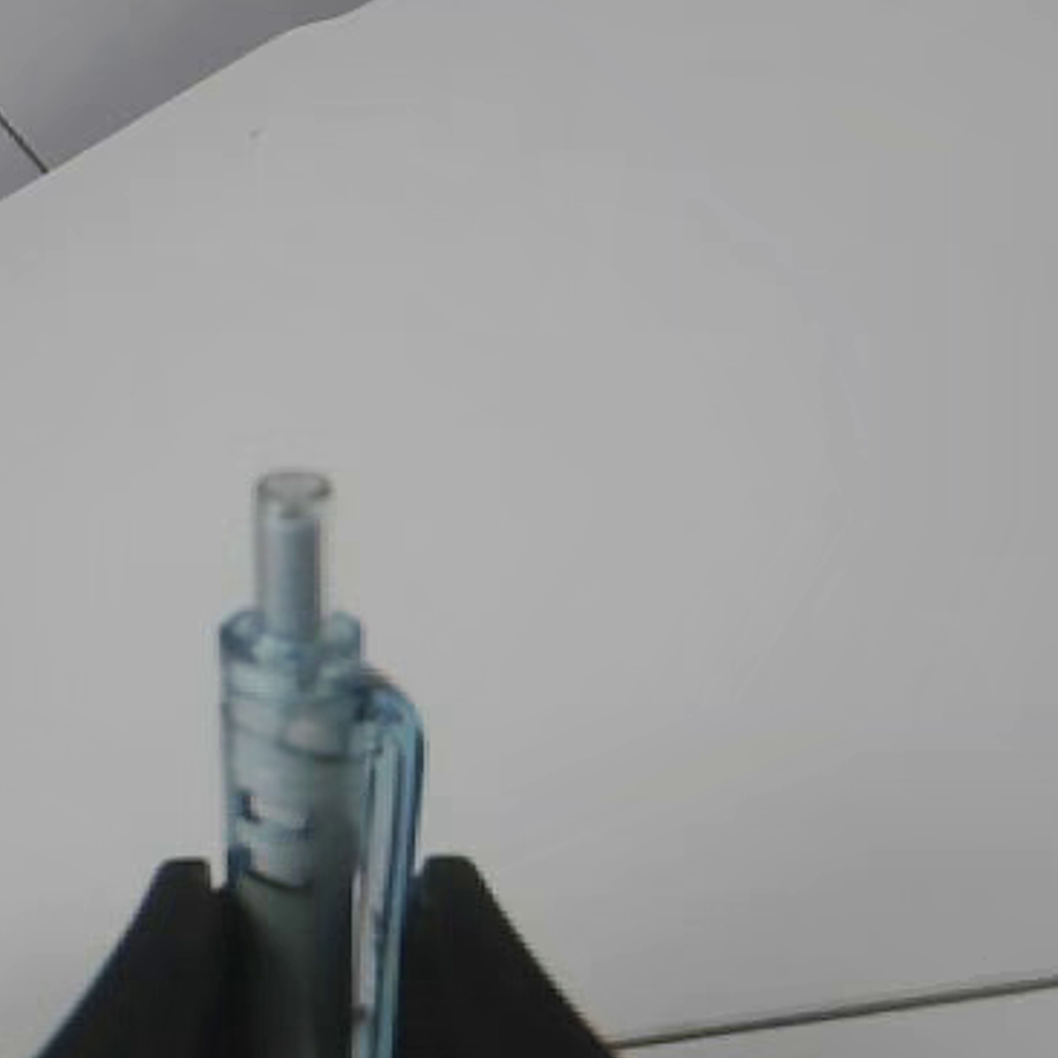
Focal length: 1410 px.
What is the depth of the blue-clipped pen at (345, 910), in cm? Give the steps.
True size: about 1.2 cm
Endpoints: (243, 910), (405, 910)
Size in the image = 405 - 243 = 162 px
Distance = focal length * true size / size in the image = 1410 * 1.2 / 162 = 10.4 cm
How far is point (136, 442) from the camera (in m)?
0.60
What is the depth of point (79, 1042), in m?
0.09
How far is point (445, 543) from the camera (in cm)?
44.1
